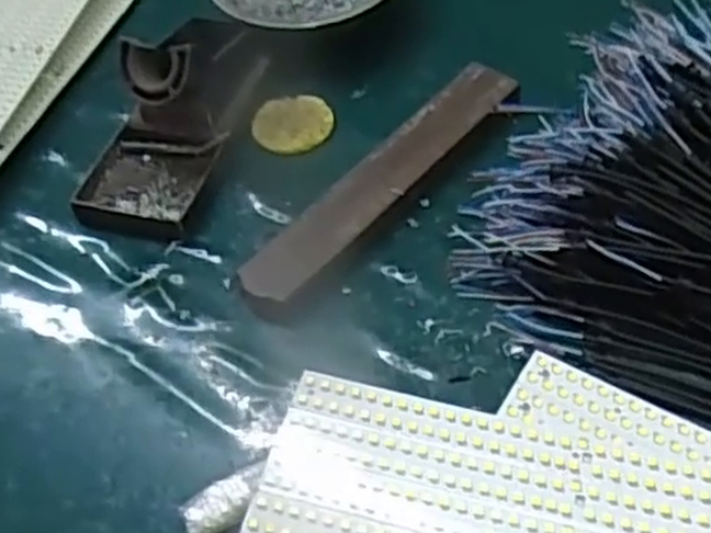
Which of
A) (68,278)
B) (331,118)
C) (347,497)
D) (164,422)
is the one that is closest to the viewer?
(347,497)

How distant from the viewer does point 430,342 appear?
1.387 ft

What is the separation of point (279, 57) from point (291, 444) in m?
0.29

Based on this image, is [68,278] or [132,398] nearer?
[132,398]

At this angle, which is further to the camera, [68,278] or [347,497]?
[68,278]

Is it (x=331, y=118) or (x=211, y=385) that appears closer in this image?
(x=211, y=385)

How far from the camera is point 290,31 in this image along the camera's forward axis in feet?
1.82

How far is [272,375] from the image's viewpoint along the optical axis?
16.63 inches

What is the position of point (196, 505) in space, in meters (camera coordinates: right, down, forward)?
(-0.067, 0.101, 0.375)

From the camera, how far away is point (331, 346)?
427 mm

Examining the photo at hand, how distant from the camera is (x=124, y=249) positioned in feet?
1.59

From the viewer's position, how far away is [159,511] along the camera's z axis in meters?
0.38

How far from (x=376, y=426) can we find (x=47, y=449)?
6.31 inches

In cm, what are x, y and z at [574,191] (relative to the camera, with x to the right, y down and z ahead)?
(10.3, -3.5, 41.1)

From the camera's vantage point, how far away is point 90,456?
401mm

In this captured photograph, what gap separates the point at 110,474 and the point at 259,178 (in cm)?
18.8

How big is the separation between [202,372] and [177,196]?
114mm

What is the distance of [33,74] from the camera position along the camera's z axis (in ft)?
1.81

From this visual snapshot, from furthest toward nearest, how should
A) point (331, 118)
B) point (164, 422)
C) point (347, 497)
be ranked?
point (331, 118) → point (164, 422) → point (347, 497)

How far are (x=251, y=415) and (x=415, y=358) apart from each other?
81 millimetres

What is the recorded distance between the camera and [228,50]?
54.4 cm

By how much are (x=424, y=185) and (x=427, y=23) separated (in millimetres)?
149

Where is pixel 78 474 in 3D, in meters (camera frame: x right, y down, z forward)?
(-0.123, 0.092, 0.395)
